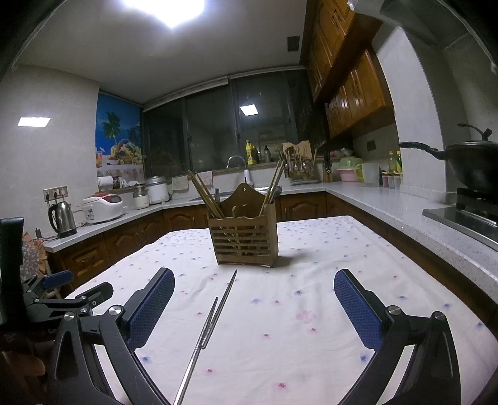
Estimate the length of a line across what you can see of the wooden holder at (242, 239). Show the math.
Physical span: about 15.1 cm
Edges: (212, 241), (277, 234)
Span in pixels = sqrt((277 - 212)^2 + (241 - 234)^2) = 65 px
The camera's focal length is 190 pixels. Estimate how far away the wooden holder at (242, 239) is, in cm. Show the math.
Depth = focal length * physical span / span in pixels = 190 * 15.1 / 65 = 44.1 cm
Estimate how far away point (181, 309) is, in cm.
28.1
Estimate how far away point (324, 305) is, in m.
0.25
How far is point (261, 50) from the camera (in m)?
1.45
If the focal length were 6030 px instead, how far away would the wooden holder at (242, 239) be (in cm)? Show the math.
Depth = focal length * physical span / span in pixels = 6030 * 15.1 / 65 = 1400.8 cm
